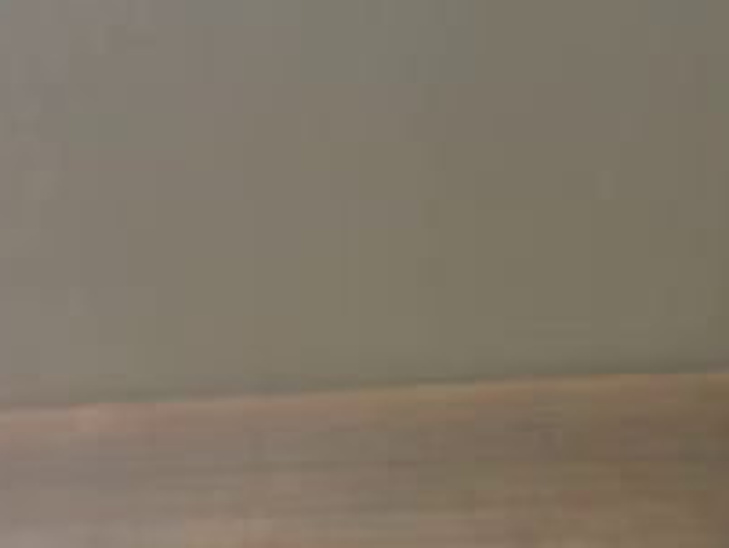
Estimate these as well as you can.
point (632, 30) camera depth (centimeters): 56.9
estimated depth of point (538, 433) (centimeters): 57.8
depth reading for point (255, 157) (centimeters): 65.5
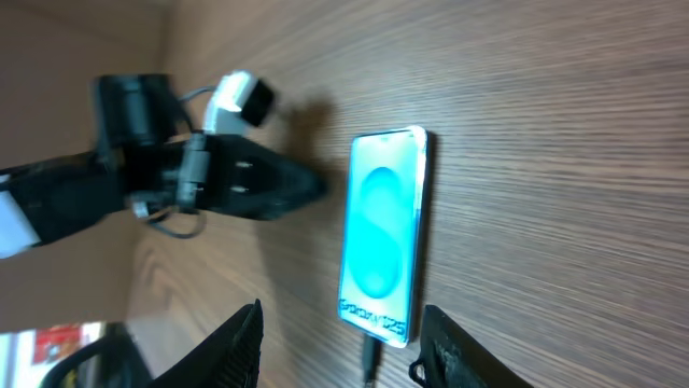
point (475, 312) camera depth (centimeters): 20.0
estimated depth of point (132, 52) (centimeters): 82.0
depth reading for point (426, 99) (centimeters): 24.1
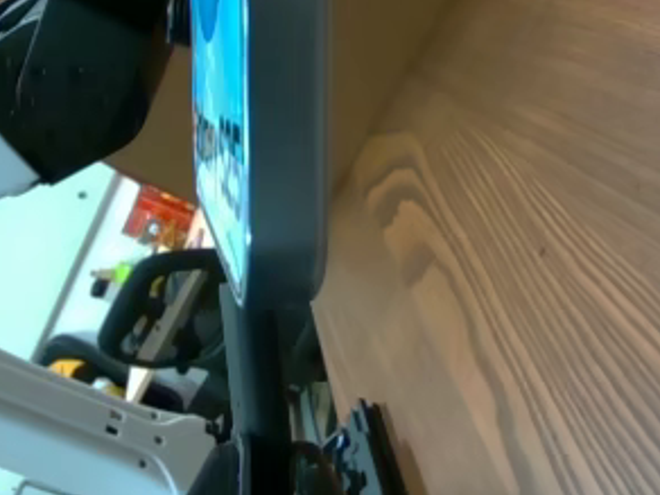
point (453, 301) camera depth (centimeters): 60.4
estimated depth of point (80, 118) (centimeters): 25.6
depth reading for point (272, 378) (centimeters): 9.3
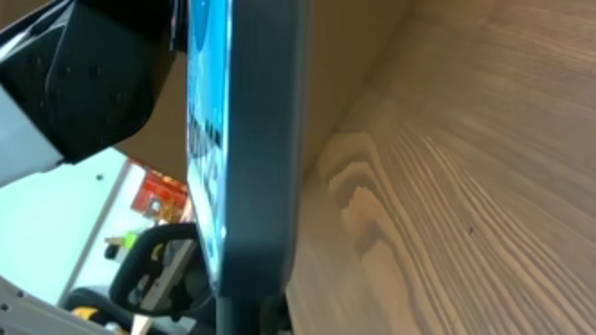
point (472, 8) camera depth (centimeters): 71.3
estimated depth of point (170, 299) (centimeters): 214.0
depth reading for point (386, 193) (centimeters): 68.7
